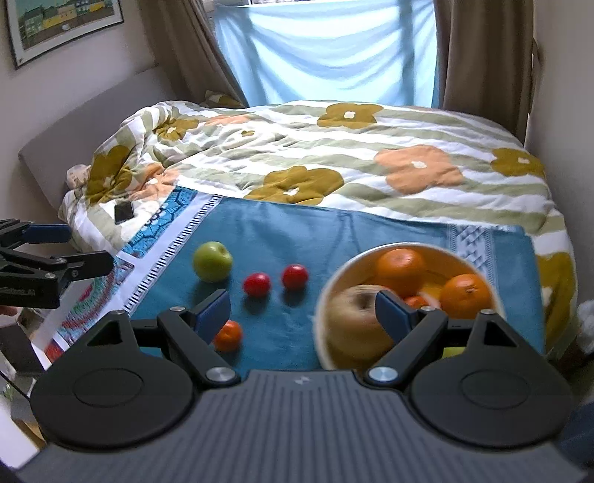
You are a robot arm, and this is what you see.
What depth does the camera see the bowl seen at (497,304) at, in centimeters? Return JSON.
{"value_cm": 23.1}

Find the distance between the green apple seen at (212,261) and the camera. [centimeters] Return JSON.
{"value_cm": 33.6}

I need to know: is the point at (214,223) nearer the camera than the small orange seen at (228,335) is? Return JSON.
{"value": false}

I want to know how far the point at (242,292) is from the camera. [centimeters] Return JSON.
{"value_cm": 34.4}

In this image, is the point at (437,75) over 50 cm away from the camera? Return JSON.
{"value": true}

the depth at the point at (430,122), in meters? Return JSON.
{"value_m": 0.990}

